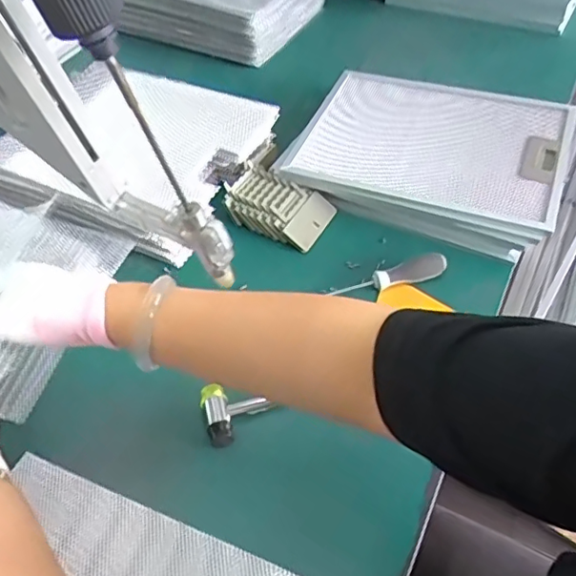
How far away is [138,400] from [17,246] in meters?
0.235

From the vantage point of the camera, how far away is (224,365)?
42.7 centimetres

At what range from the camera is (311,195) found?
0.751 meters

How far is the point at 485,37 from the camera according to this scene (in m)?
1.055

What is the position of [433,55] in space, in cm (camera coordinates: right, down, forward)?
(28.7, -45.8, 113.1)

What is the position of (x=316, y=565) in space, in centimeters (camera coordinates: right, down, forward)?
(2.4, 23.9, 49.3)

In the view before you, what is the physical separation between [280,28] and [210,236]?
878 mm

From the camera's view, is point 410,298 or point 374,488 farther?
point 410,298

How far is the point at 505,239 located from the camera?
0.680m

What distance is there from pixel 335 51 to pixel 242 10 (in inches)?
9.07

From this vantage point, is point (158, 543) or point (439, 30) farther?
point (439, 30)

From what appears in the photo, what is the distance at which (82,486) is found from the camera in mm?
539

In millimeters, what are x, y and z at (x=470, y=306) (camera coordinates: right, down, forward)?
(218, 22, 685)

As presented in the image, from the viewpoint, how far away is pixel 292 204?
28.91 inches

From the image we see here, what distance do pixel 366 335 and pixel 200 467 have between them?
244 millimetres

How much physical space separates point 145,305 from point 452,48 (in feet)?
3.033

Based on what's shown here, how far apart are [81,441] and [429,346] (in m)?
0.376

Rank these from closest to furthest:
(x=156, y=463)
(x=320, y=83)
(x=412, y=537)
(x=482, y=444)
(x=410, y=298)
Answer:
1. (x=482, y=444)
2. (x=412, y=537)
3. (x=156, y=463)
4. (x=410, y=298)
5. (x=320, y=83)

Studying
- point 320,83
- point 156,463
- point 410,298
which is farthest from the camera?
point 320,83

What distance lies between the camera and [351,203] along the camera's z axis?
0.747 meters

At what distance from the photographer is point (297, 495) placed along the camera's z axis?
0.531 m

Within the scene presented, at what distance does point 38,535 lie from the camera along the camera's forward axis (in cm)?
36.7

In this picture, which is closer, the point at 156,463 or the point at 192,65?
the point at 156,463
